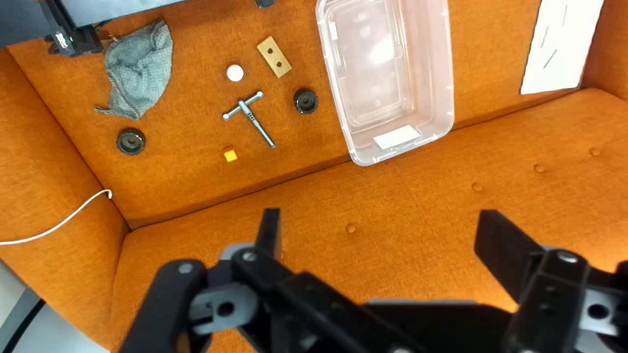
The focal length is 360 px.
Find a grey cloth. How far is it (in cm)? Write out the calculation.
Pixel: (139, 69)
Edges: (128, 118), (144, 26)
Size in the image = sqrt((144 - 128)**2 + (118 - 26)**2) = 93 px
Actual size ~ 20.1 cm
Distance from the camera = focal length * actual size / size in the image = 360 * 20.1 / 93 = 77.8 cm
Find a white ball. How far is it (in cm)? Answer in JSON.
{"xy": [235, 73], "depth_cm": 80.3}
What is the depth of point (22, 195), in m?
0.733
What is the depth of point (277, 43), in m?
0.813
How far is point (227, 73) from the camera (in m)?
0.802
